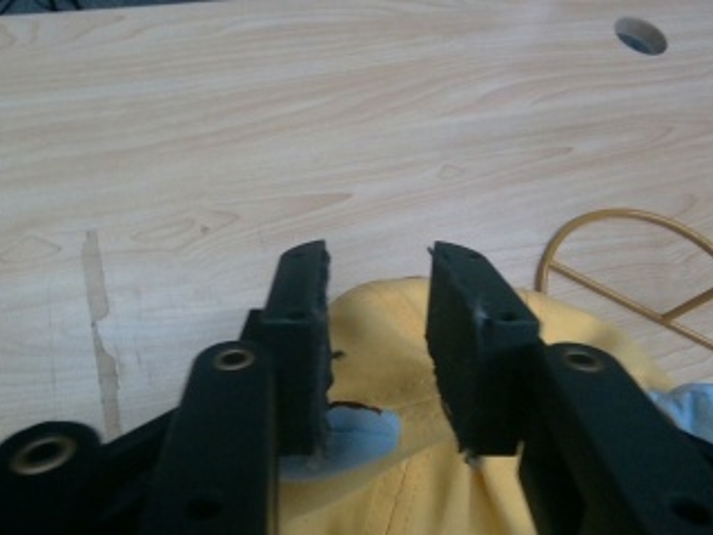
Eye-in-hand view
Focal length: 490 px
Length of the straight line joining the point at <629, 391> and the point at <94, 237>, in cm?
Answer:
27.5
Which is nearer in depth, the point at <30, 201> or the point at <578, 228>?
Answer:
point at <30, 201>
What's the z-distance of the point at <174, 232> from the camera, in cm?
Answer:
27.6
